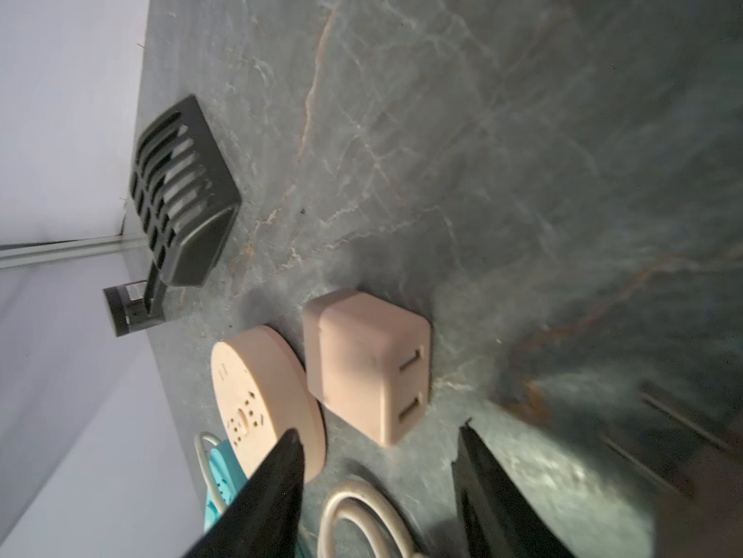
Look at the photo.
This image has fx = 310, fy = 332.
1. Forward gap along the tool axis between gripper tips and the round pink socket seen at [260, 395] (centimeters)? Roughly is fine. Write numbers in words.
six centimetres
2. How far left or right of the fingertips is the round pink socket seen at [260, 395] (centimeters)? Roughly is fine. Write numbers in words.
six centimetres to the left
